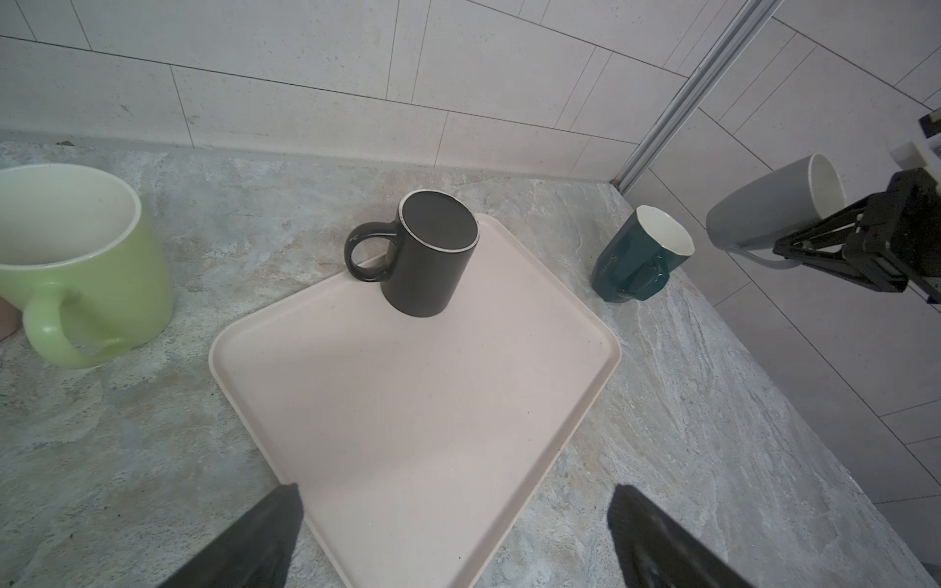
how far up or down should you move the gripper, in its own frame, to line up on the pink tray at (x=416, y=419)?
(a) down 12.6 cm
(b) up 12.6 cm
a
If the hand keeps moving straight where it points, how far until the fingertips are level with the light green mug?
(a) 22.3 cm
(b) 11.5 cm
b
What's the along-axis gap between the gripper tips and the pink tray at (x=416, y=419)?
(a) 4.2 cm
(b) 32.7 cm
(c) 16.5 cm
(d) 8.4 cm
c
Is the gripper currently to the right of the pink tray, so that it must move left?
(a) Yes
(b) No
a
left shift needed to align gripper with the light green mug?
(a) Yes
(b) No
a
